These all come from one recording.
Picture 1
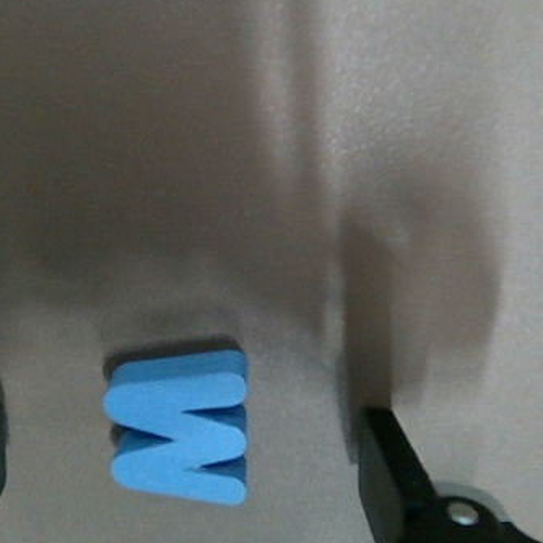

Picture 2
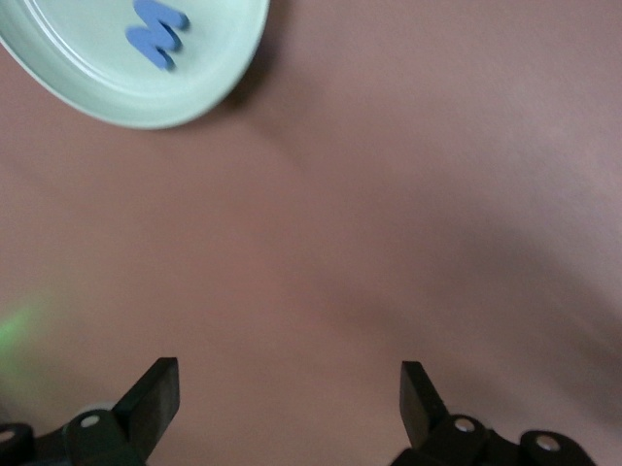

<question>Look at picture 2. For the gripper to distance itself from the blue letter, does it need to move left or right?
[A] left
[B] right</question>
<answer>B</answer>
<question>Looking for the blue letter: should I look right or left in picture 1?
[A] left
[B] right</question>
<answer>A</answer>
